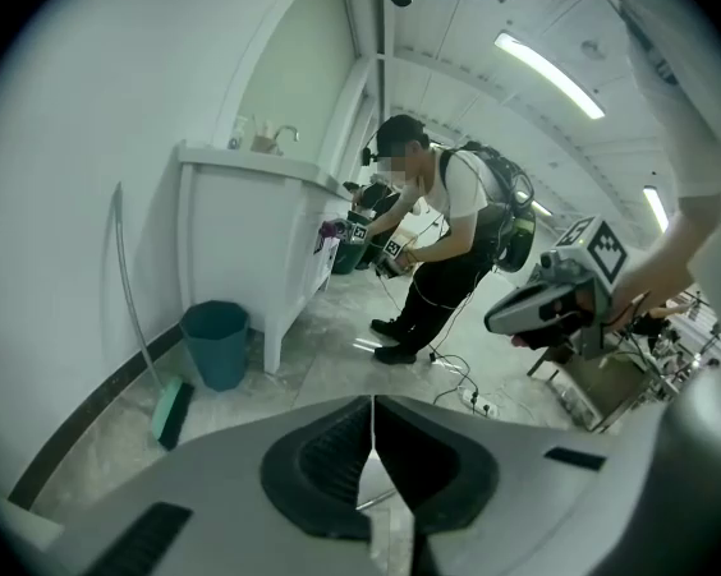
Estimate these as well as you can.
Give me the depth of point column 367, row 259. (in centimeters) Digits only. 244.4
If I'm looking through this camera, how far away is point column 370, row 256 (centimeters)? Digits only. 243.1
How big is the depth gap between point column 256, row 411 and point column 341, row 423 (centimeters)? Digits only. 50.1
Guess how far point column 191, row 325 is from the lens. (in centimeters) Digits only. 54.5
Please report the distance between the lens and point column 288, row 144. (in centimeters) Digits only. 124.2
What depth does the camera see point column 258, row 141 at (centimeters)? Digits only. 49.5
